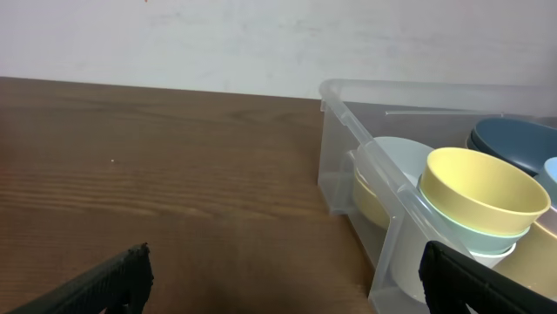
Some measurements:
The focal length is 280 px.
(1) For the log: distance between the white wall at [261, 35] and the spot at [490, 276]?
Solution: Approximately 54.4 centimetres
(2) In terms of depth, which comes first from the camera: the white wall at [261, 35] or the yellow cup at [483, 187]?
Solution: The yellow cup
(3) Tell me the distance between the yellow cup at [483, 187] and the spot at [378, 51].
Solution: Approximately 41.2 centimetres
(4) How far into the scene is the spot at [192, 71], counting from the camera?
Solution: Approximately 57.2 centimetres
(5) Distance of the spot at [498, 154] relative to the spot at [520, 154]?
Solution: Approximately 2.5 centimetres
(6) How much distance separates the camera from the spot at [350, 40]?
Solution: Approximately 54.5 centimetres
